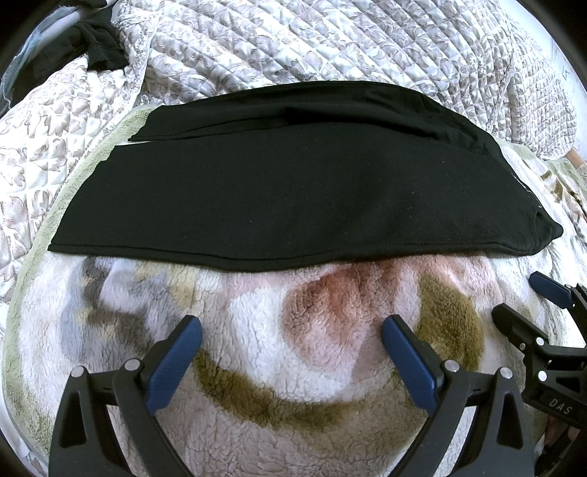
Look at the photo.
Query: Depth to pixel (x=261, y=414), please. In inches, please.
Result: 3.1 in.
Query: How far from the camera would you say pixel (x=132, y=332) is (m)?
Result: 0.093 m.
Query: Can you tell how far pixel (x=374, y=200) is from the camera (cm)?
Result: 14.4 cm.
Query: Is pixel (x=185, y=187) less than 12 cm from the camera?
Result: No.
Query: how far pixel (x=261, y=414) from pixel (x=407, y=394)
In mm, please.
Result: 69 mm.
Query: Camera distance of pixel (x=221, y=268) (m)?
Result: 0.127 m.
